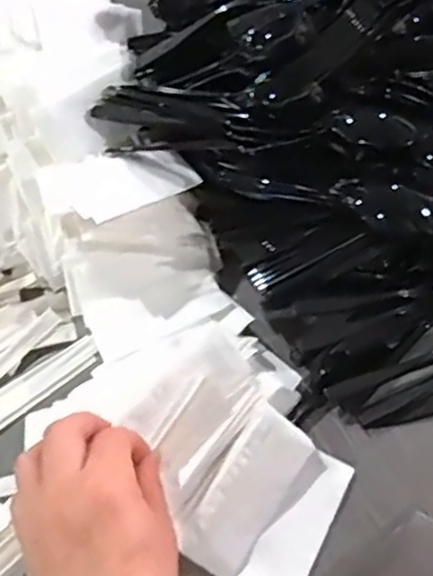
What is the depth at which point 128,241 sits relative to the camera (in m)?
0.476

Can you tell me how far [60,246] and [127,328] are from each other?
0.075 m

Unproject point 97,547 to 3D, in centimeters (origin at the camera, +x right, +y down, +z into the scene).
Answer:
(-5.4, 11.8, 34.4)

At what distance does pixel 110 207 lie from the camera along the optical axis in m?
0.456

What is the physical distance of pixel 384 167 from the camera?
17.77 inches

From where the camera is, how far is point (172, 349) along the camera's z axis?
462mm

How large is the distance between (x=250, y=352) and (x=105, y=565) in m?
0.170

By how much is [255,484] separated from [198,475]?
3.8 centimetres

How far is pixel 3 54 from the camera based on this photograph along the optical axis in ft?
1.636

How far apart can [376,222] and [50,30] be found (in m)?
0.289

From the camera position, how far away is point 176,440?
43.5cm

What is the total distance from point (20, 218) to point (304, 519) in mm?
282

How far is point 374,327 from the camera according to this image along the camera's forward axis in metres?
0.494

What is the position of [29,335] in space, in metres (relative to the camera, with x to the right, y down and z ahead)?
(-0.134, 0.031, 0.517)

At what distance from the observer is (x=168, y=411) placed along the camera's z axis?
43.3 cm

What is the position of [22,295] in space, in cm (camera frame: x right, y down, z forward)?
(-14.6, 0.3, 53.8)

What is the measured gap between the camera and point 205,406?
445 mm
